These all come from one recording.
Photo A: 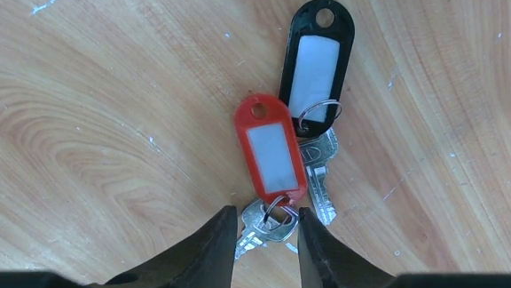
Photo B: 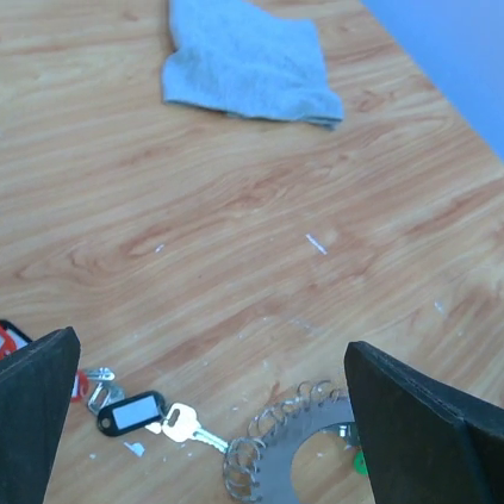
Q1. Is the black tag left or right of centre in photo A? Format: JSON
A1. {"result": "right"}

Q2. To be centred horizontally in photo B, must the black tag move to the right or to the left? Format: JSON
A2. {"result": "right"}

